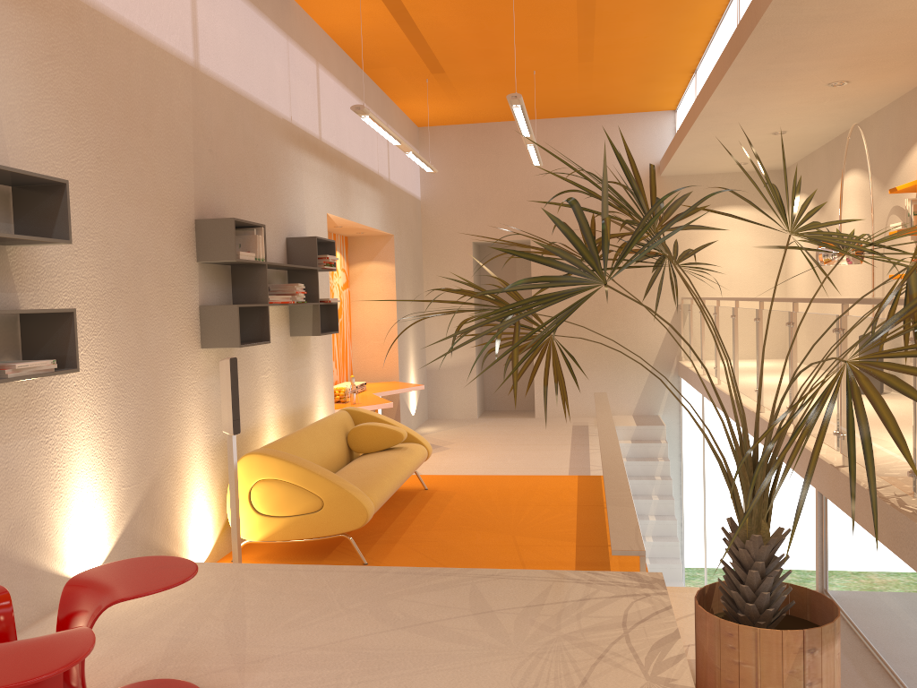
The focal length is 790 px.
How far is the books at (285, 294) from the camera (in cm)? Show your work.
Edges: (269, 294), (306, 293)
True size ≈ 27.8 cm
Apparent size = √((306 − 269)² + (294 − 293)²) = 37 px
Distance from the camera = focal length × true size ÷ apparent size = 790 × 27.8 ÷ 37 = 593.6 cm
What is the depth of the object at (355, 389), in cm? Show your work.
Edges: (352, 374), (354, 403)
True size ≈ 28.3 cm
Apparent size = √((354 − 352)² + (403 − 374)²) = 29 px
Distance from the camera = focal length × true size ÷ apparent size = 790 × 28.3 ÷ 29 = 770.9 cm
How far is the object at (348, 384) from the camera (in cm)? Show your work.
Edges: (334, 386), (365, 386)
True size ≈ 34.8 cm
Apparent size = 365 − 334 = 31 px
Distance from the camera = focal length × true size ÷ apparent size = 790 × 34.8 ÷ 31 = 886.8 cm
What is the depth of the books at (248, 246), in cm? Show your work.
Edges: (250, 227), (250, 260)
True size ≈ 21.8 cm
Apparent size = 260 − 227 = 33 px
Distance from the camera = focal length × true size ÷ apparent size = 790 × 21.8 ÷ 33 = 521.9 cm
